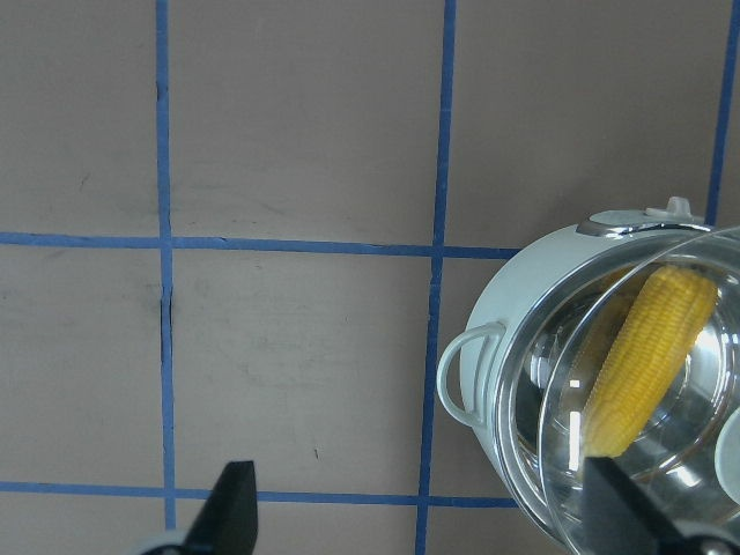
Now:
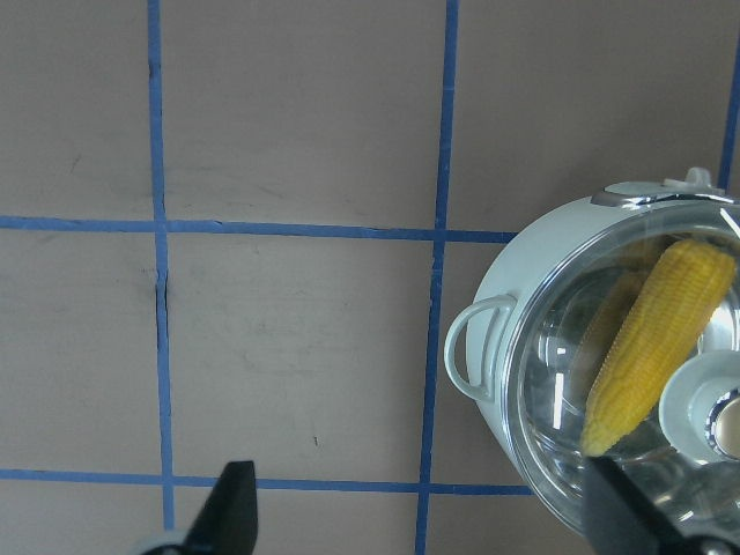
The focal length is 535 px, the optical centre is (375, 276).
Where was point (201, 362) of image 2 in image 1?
[204, 375]
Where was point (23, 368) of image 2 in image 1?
[31, 378]
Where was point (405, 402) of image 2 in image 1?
[402, 417]
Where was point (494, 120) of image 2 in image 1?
[491, 144]
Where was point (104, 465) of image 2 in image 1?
[108, 474]
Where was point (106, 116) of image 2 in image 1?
[115, 136]
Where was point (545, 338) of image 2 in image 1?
[537, 359]
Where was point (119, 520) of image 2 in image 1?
[122, 528]
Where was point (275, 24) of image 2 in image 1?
[280, 49]
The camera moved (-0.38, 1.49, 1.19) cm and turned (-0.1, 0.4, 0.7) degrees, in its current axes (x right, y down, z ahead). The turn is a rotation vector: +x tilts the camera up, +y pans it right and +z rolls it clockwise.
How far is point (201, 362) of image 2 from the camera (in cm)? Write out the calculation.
In image 1: (204, 375)
Lens distortion: small
With the camera's turn undone = (204, 375) rotated by (0.1, -0.4, -0.7) degrees = (201, 376)
Parallax in y = 376 − 362 = 14 px
Pixels from centre = 376 − 276 = 100 px
Depth = (focal length × move down − pixels from centre × move ahead) ÷ parallax = (535 × 1.49 − 100 × 1.19) ÷ 14 = (797.15 − 119) ÷ 14 = 678.15 ÷ 14 = 48.4 cm
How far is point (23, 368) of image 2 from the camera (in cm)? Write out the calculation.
In image 1: (31, 378)
Lens distortion: small
With the camera's turn undone = (31, 378) rotated by (0.1, -0.4, -0.7) degrees = (27, 382)
Parallax in y = 382 − 368 = 14 px
Pixels from centre = 382 − 276 = 106 px
Depth = (focal length × move down − pixels from centre × move ahead) ÷ parallax = (535 × 1.49 − 106 × 1.19) ÷ 14 = (797.15 − 126.14) ÷ 14 = 671.01 ÷ 14 = 47.9 cm
